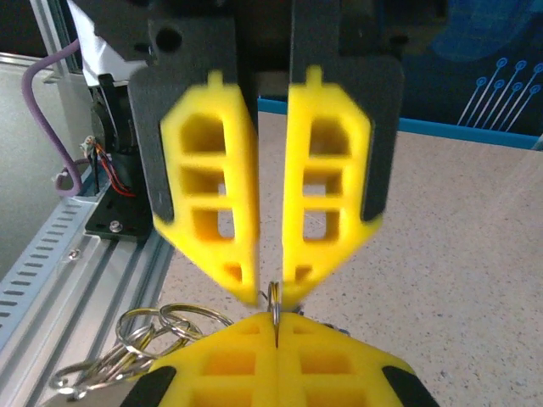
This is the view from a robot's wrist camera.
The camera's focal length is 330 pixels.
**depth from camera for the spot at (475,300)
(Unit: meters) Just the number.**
0.375

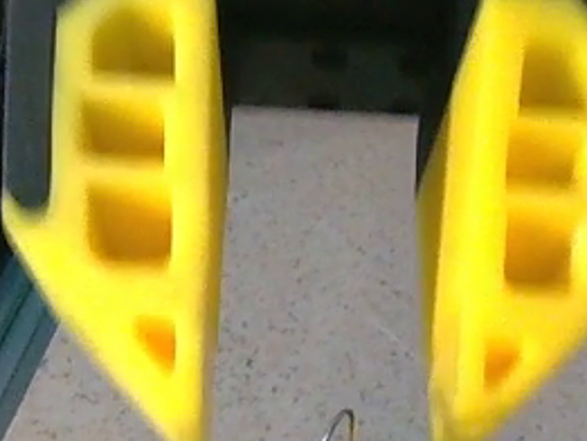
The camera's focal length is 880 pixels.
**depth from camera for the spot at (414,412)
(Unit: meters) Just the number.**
0.421

